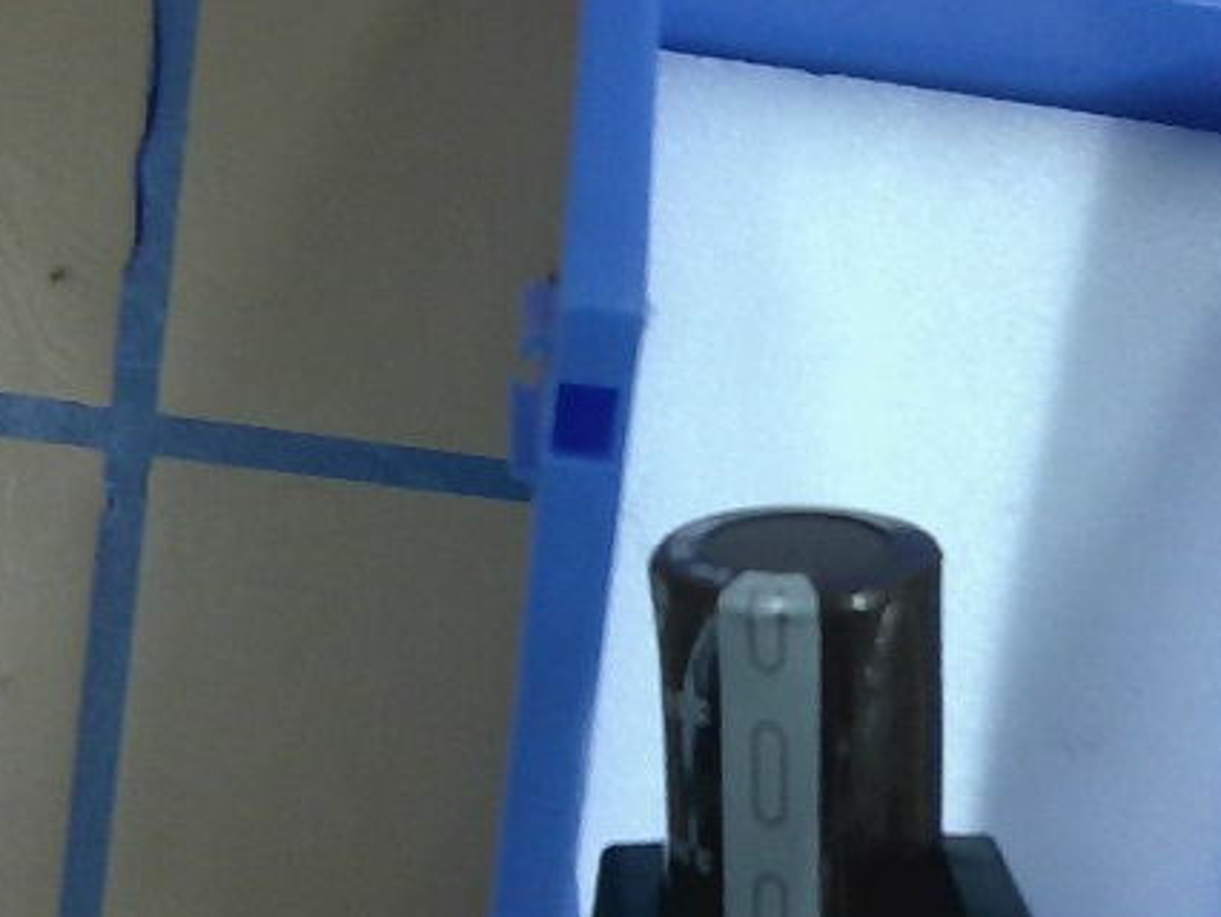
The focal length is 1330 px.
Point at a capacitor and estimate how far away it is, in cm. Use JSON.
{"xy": [795, 614], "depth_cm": 12.9}
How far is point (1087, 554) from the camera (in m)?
0.310
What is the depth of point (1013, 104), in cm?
28.8
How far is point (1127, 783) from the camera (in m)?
0.323
